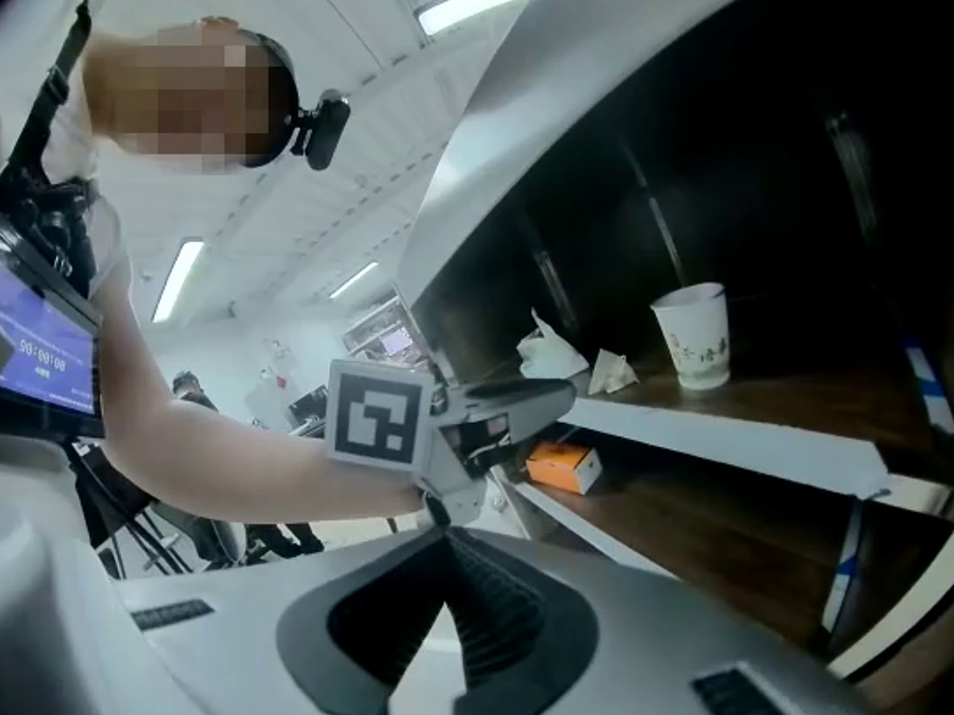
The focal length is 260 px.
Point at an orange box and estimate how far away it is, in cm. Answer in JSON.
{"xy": [562, 467], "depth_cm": 55.1}
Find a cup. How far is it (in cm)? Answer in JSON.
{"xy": [693, 337], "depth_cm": 18.5}
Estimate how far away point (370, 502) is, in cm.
18.6
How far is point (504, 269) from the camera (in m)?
0.654
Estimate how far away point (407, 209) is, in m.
3.212
